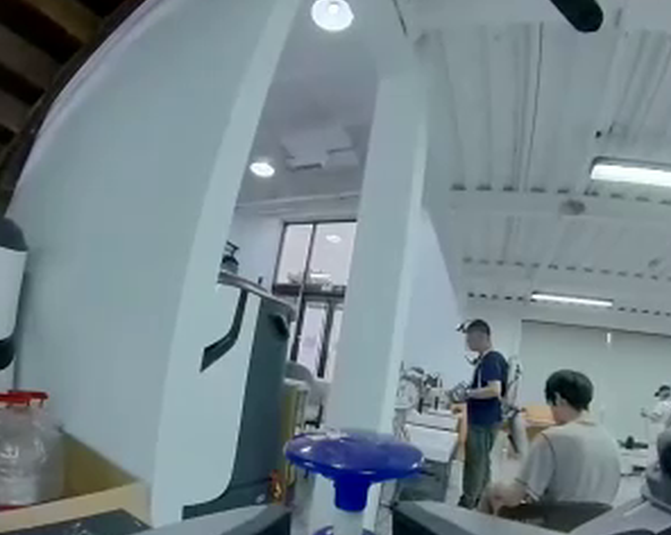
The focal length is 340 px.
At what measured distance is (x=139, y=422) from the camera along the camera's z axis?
0.629 metres

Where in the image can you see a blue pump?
(347,533)

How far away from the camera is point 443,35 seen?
5.732 feet

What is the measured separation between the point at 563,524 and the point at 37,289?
222.4cm

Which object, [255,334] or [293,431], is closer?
[255,334]

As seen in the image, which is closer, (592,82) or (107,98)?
(107,98)

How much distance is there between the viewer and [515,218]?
3318mm

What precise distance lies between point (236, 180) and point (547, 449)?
55.24 inches

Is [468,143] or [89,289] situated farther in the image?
[468,143]

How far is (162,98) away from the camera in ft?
3.364

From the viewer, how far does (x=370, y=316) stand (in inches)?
55.13

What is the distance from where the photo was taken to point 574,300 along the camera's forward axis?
3.958 m

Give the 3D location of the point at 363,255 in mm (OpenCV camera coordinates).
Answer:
(123, -56, 1506)

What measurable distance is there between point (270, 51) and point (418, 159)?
89.6 centimetres

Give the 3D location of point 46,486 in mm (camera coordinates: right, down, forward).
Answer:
(-734, 505, 587)

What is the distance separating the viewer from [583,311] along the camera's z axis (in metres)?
4.160

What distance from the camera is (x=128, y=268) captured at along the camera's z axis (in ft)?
2.624

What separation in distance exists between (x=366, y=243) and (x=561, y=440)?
1145mm
